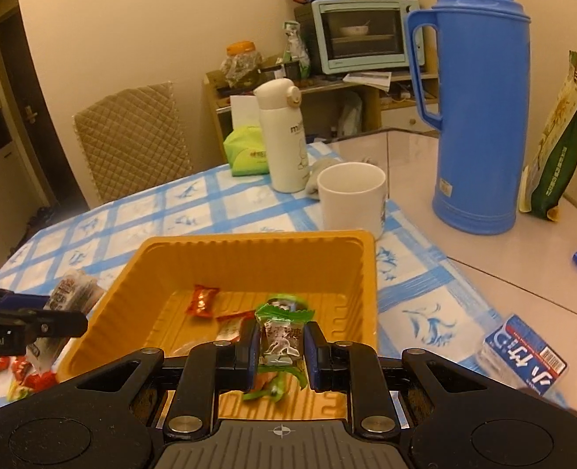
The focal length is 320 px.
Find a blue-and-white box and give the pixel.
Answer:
[524, 353]

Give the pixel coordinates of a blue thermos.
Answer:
(482,122)

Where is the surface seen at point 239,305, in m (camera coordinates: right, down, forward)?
(-0.055, 0.080, 0.363)

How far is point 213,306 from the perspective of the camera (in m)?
0.37

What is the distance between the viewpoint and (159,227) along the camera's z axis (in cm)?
54.5

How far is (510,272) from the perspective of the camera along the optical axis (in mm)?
330

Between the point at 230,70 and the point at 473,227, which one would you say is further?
the point at 230,70

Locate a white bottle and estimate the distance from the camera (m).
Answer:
[284, 140], 0.508 m

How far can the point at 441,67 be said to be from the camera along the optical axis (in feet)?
1.10

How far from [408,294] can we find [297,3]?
138.1cm

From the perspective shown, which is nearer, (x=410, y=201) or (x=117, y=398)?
(x=117, y=398)

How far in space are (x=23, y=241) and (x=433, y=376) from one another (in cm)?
312.0

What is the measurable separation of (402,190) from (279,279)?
0.925ft

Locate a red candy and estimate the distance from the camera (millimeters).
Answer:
(203, 300), 354 millimeters

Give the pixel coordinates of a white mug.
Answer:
(353, 199)

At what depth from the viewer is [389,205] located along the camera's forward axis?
18.93 inches

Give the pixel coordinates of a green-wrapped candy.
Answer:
(282,311)

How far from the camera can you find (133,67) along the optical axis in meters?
1.18

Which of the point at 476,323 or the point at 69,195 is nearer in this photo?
the point at 476,323

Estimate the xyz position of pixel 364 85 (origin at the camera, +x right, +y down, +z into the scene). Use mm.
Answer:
(291, -575, 1152)

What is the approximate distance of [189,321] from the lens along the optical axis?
0.35 metres

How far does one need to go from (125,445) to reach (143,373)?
2.9 cm

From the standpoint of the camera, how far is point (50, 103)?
112.4cm
